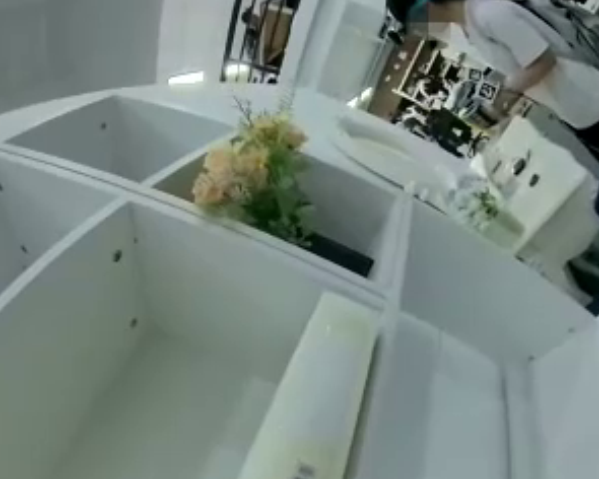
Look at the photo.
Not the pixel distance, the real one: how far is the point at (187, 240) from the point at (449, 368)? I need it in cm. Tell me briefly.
Straight line: 59.2 cm.
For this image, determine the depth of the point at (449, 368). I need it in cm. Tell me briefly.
Looks like 58.9 cm.
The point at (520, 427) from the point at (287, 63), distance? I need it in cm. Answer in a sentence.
They're about 449.0 cm apart.
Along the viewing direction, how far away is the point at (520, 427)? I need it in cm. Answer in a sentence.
It's about 47.9 cm away.
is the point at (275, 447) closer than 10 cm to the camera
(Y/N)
N
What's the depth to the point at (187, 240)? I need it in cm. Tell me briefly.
Maybe 34.4 cm.
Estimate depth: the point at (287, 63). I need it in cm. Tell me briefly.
Somewhere near 402.4 cm.
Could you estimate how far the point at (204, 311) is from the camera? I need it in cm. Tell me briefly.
Close to 40.7 cm.
